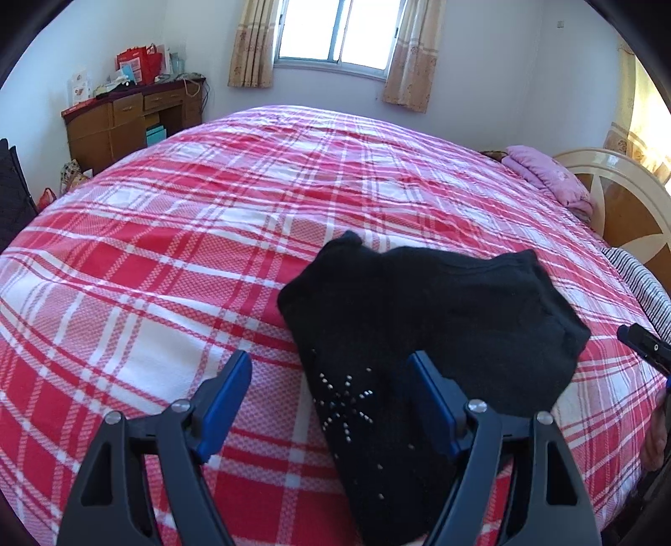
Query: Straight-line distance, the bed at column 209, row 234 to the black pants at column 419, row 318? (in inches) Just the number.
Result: 6.9
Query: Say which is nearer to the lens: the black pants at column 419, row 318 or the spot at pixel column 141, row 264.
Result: black pants at column 419, row 318
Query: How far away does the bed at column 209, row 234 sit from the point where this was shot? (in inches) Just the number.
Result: 7.9
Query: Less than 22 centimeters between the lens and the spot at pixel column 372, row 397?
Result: yes
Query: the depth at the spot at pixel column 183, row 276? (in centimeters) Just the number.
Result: 16.3
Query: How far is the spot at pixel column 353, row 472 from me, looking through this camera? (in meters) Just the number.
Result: 0.089
